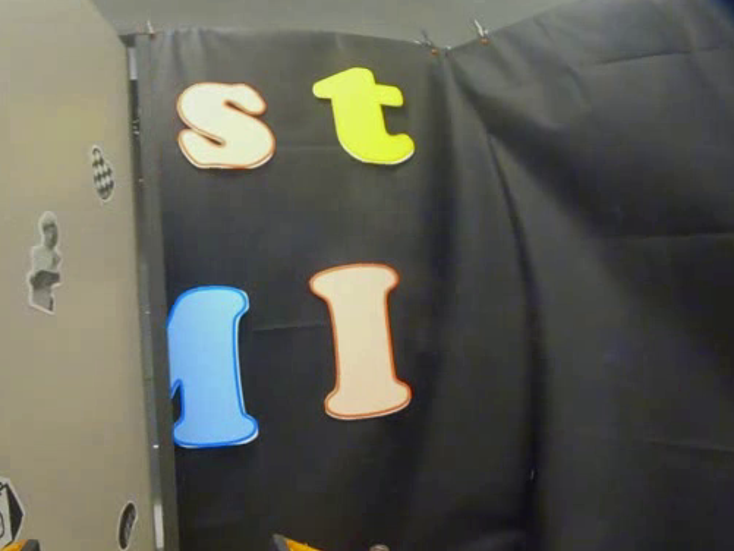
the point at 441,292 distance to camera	960 mm
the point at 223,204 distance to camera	867 mm
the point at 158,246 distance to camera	402 mm
